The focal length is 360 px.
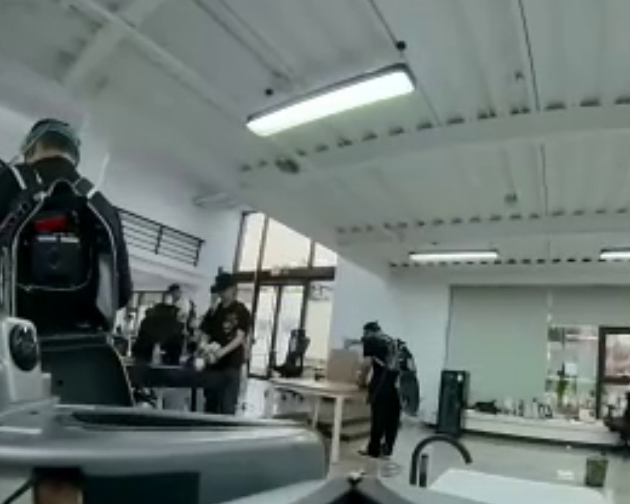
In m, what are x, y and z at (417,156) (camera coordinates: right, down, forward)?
(0.764, -0.741, 2.718)

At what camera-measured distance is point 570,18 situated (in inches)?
58.46

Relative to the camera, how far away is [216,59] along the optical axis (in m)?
2.346

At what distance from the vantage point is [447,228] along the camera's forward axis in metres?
4.251

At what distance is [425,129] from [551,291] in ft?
10.740

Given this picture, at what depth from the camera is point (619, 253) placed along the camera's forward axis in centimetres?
318.9

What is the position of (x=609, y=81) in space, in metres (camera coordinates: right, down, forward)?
(1.699, -1.102, 1.739)

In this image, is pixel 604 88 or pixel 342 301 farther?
pixel 342 301

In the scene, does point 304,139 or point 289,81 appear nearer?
point 289,81

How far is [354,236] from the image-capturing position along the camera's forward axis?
15.073 feet

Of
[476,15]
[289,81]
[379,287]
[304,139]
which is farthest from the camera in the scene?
[379,287]

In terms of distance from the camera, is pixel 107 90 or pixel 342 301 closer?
pixel 107 90

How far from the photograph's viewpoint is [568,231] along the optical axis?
3.416 m

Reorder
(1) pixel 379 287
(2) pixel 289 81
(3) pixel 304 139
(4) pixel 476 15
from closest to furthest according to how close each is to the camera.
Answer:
(4) pixel 476 15 → (2) pixel 289 81 → (3) pixel 304 139 → (1) pixel 379 287

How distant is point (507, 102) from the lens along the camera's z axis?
2.210 meters

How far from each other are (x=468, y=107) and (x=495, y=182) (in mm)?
1111

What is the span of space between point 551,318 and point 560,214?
1.636 m

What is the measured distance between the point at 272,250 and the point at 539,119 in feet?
12.184

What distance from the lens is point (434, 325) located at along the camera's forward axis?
4.711m

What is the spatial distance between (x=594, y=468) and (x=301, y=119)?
3.901 meters

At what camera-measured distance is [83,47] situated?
224.6 cm

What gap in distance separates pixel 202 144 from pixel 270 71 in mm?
1206

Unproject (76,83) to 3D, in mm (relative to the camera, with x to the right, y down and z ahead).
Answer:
(-1654, -1199, 2320)
